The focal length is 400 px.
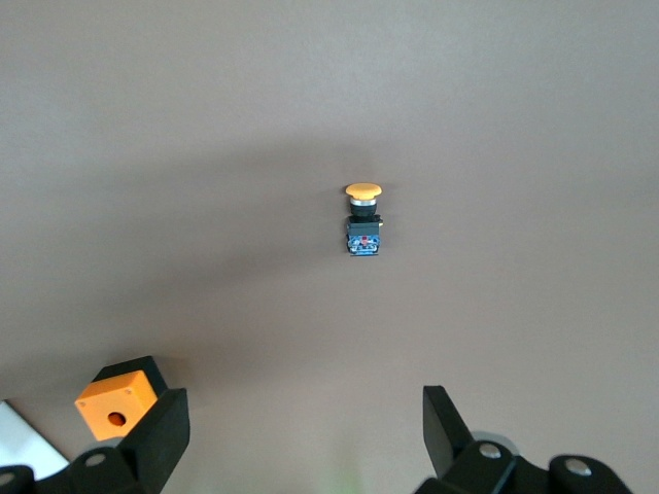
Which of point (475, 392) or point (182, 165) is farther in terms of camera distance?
point (475, 392)

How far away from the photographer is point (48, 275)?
0.473 m

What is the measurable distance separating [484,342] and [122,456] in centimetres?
50.1

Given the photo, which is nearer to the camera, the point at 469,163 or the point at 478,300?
the point at 469,163

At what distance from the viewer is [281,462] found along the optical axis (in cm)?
58.8

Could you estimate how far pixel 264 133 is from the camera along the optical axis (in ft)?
1.410

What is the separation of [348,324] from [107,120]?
36.1 cm

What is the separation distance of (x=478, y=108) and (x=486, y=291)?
0.734 ft

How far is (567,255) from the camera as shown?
0.493m

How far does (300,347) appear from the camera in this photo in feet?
1.711

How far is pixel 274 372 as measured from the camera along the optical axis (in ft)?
1.749

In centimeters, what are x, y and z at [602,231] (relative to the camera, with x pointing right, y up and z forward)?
(33.2, 2.2, 48.3)

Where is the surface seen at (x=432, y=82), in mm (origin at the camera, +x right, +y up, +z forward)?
(107, 175, 419)

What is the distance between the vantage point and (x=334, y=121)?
1.407 ft

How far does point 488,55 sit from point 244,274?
0.363m

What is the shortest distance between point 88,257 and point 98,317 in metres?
0.080

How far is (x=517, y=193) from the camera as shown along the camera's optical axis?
1.522 ft

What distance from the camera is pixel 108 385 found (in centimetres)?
47.4

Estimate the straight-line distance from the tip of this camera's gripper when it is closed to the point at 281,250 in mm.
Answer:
321

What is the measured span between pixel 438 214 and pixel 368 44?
200 mm

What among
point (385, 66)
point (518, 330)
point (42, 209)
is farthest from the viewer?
point (518, 330)

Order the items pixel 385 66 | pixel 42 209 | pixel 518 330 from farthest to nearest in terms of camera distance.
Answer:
pixel 518 330 → pixel 42 209 → pixel 385 66

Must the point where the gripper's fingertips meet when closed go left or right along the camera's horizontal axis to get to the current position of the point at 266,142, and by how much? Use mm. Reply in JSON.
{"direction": "left", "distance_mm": 61}

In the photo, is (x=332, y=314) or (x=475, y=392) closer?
(x=332, y=314)

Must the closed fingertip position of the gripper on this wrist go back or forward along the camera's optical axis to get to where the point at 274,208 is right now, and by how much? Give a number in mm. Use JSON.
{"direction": "forward", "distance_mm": 295}

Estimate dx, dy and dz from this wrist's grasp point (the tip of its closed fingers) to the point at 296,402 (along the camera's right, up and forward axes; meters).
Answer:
(-0.039, -0.155, 0.388)

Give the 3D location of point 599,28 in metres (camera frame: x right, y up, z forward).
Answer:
(0.276, 0.227, 0.407)
